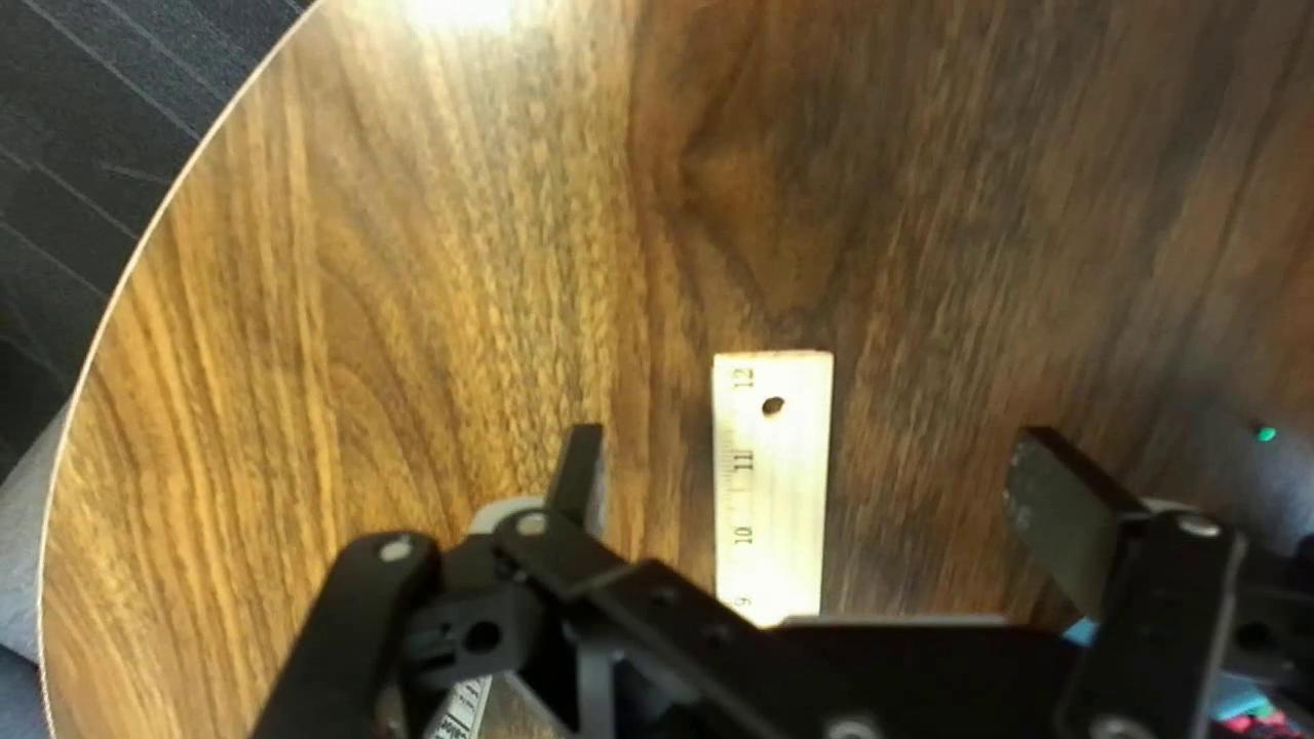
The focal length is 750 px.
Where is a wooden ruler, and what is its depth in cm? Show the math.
Position in the image: (768, 383)
Edge pixels: (715, 488), (825, 488)
Apparent span = 825 − 715 = 110 px
Actual span ≈ 3.2 cm
Distance = focal length × actual span / apparent span = 750 × 3.2 / 110 = 21.8 cm
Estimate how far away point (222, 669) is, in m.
0.246
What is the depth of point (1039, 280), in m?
0.193
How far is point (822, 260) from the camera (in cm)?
19.0
